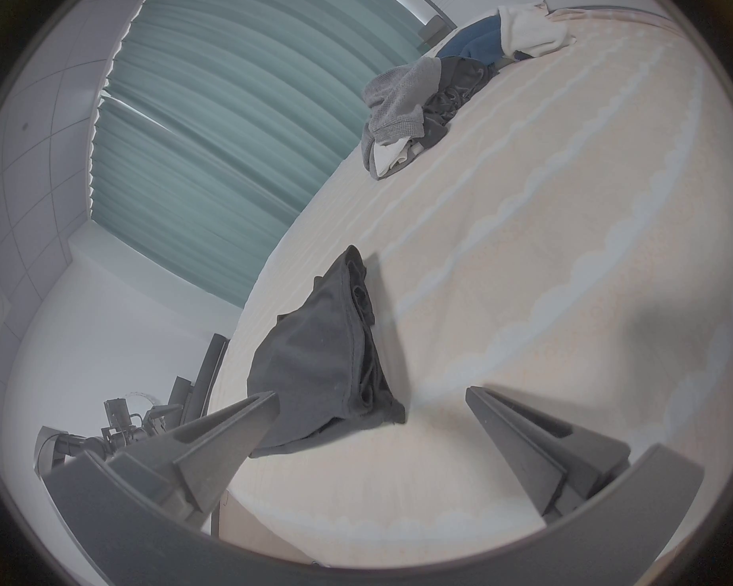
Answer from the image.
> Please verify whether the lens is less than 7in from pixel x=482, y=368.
yes
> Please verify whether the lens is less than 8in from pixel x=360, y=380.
yes
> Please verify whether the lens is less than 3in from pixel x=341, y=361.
no
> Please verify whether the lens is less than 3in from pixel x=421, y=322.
no
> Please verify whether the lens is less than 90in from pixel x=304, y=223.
yes
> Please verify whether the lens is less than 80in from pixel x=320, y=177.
yes
